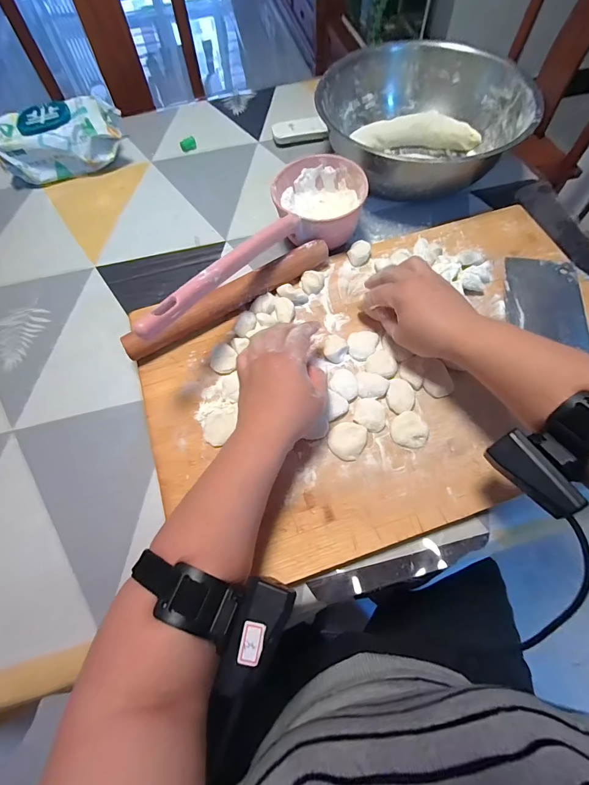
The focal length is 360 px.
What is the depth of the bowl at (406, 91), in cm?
56.6
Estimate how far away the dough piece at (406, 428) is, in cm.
37.5
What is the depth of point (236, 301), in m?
0.423
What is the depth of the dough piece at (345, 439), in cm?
37.3
